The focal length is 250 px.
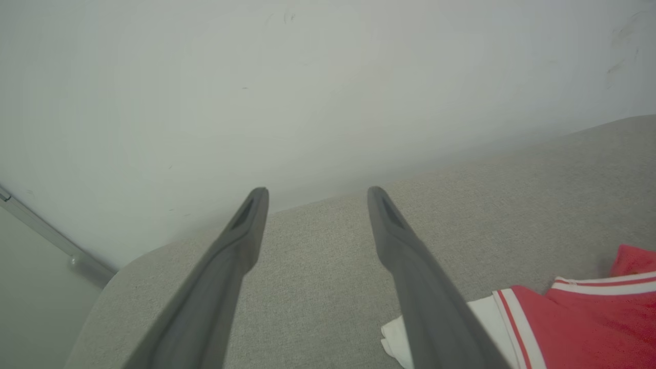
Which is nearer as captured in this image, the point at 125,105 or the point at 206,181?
the point at 125,105

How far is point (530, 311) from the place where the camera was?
220 millimetres

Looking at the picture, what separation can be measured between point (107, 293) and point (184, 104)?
0.333 meters

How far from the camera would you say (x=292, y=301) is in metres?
0.289

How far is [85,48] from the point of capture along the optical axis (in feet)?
1.257

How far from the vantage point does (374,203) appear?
0.311ft

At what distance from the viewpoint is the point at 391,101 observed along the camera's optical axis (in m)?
0.526

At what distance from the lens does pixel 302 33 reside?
0.426 m

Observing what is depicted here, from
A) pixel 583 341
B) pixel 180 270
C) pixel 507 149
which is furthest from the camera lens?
pixel 507 149

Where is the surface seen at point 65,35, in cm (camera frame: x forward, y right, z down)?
(36.7, -41.0, -21.9)

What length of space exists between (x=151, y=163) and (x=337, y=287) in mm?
468

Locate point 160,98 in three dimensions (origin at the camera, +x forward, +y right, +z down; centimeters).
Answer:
(44.8, -30.0, -13.9)

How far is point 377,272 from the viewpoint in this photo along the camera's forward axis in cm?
29.8

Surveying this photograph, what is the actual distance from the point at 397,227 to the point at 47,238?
831 mm

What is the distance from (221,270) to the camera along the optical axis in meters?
0.070

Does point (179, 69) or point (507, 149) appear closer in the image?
point (179, 69)

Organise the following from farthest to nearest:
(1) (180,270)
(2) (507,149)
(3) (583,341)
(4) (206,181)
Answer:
(2) (507,149)
(4) (206,181)
(1) (180,270)
(3) (583,341)

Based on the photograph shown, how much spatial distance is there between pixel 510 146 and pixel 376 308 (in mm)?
613

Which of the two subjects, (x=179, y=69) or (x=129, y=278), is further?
(x=179, y=69)

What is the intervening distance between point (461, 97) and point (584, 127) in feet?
1.417

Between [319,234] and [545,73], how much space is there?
623mm

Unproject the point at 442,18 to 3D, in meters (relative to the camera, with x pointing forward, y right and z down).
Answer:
(0.448, 0.212, -0.284)

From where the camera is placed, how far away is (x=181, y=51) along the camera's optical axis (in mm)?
412
